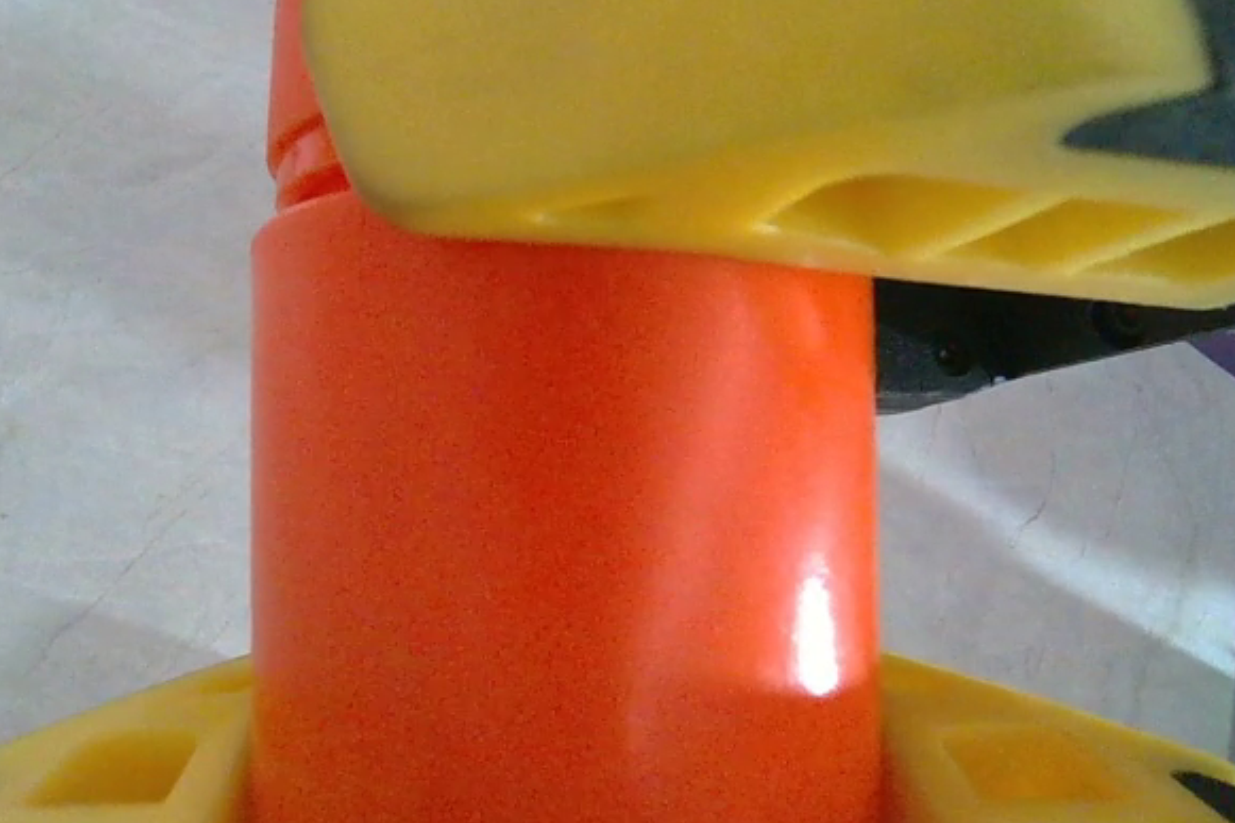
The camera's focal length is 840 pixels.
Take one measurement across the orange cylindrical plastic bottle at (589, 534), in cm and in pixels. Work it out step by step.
Real size ≈ 4.8 cm
Edge pixels: (256, 534), (872, 534)
Size in pixels = 872 − 256 = 616 px
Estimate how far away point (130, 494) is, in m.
0.280
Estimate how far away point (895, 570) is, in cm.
36.3
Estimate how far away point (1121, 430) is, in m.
0.468
